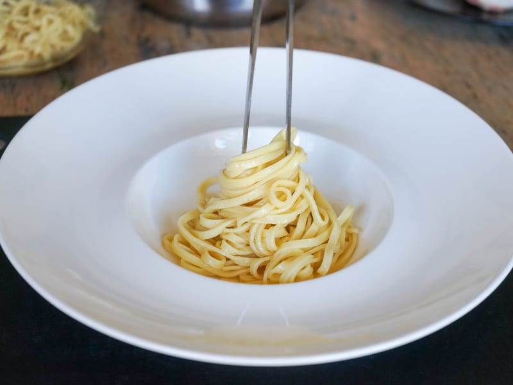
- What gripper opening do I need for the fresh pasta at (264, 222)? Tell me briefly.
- Best guess: 10.0 centimetres.
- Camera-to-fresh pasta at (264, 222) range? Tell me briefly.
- About 48.5 centimetres.
